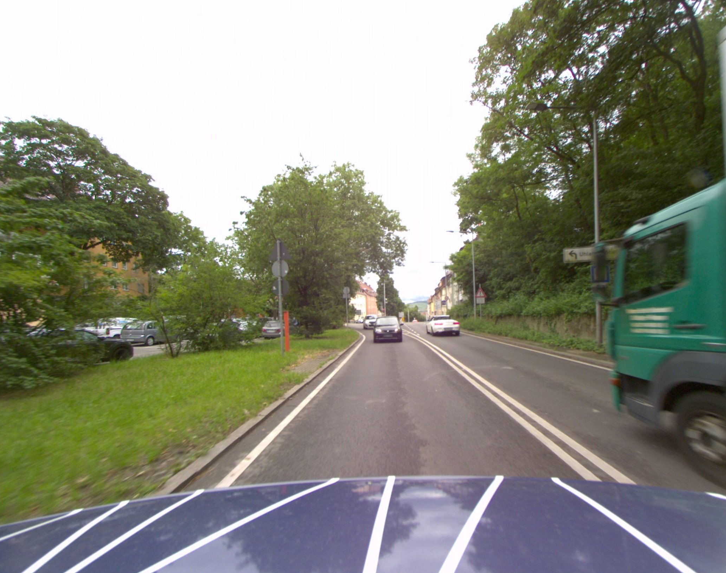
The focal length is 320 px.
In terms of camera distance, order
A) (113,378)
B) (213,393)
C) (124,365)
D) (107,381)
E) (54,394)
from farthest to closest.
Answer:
(124,365) > (113,378) > (107,381) > (54,394) > (213,393)

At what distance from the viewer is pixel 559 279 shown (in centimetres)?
1571

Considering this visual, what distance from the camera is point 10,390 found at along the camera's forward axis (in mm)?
6442

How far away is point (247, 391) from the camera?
6.83 meters

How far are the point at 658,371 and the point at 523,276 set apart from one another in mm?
19340

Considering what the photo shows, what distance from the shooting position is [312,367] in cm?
1020

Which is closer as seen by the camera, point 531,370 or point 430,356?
point 531,370

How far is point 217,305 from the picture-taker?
43.1ft

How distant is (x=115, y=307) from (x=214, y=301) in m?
4.33

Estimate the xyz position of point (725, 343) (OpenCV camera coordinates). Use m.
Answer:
(2.80, 0.44, 2.17)

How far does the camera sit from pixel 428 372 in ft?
27.5

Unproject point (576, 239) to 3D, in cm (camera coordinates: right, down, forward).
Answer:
(1021, -224, 1452)

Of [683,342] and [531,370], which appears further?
[531,370]

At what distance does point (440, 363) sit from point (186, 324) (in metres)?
9.15

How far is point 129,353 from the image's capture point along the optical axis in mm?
13012

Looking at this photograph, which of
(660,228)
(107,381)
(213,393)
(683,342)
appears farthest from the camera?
(660,228)

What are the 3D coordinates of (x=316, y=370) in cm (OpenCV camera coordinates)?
(-132, 253, 947)

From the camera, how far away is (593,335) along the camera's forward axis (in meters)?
11.0

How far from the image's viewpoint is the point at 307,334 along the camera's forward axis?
19196 mm

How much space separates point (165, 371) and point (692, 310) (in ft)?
35.0

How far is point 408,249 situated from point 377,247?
16.0 ft

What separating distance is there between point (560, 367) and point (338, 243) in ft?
48.7

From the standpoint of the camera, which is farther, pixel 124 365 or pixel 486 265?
pixel 486 265
